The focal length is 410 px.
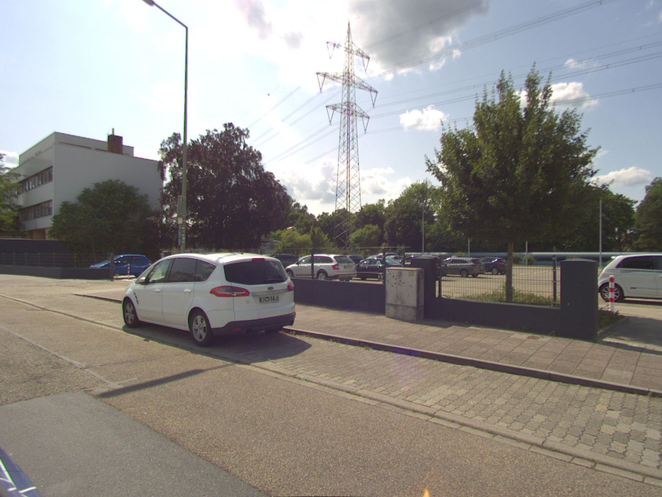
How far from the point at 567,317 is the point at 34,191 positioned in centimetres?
5366

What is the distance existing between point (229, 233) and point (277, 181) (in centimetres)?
709

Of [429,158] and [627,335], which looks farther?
[429,158]

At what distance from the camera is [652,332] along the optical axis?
734cm

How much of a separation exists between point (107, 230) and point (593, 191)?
40132 millimetres

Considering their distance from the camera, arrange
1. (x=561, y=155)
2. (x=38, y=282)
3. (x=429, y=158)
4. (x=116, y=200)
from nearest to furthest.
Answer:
1. (x=561, y=155)
2. (x=429, y=158)
3. (x=38, y=282)
4. (x=116, y=200)

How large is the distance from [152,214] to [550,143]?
137 feet

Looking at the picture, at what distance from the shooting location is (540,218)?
997cm

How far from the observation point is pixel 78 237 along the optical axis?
38.4 meters

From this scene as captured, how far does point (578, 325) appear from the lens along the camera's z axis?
6.93 m

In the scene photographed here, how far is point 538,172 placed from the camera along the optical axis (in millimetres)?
8810

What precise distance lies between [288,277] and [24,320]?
704 cm

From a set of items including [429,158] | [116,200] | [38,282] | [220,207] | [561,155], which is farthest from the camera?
[116,200]

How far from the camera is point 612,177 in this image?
10.0 meters

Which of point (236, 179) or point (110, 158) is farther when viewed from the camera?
point (110, 158)

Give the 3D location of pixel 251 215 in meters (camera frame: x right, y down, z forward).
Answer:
(-7.75, -3.13, 40.23)

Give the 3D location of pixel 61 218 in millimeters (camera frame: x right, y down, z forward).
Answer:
(-25639, -2728, 38685)

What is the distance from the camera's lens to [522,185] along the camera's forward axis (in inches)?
379

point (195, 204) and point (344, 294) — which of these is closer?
point (344, 294)

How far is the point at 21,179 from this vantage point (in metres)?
49.6

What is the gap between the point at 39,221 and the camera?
1726 inches

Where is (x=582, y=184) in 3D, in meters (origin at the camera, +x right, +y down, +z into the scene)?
(5.31, -1.32, 8.84)

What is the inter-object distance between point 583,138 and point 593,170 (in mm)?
729
